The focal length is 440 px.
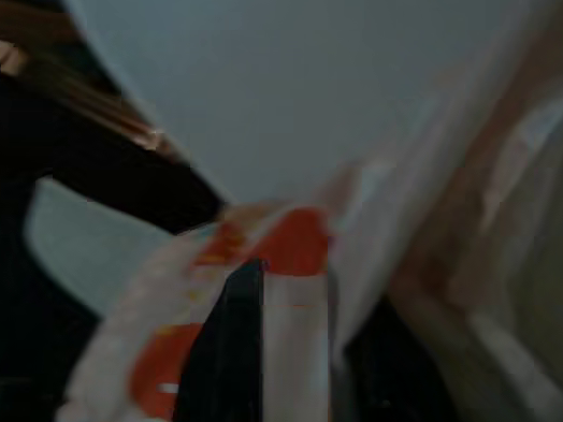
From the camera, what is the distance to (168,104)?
374 mm

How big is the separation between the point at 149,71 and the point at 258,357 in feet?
1.122

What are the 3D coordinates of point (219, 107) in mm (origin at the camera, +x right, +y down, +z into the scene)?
(-50, -83, 355)

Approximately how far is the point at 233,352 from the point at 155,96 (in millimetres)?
342

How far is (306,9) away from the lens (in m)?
0.286

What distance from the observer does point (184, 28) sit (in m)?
0.330

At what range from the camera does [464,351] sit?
0.088 m

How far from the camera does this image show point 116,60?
37.1cm

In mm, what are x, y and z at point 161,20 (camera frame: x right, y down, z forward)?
(-92, -145, 334)

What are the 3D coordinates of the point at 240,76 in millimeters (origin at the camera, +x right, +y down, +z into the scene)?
(-31, -101, 333)

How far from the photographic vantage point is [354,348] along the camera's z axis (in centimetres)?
7.1

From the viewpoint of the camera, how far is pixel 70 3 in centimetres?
36.0

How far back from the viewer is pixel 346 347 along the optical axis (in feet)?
0.238

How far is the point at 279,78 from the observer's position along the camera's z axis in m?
0.320
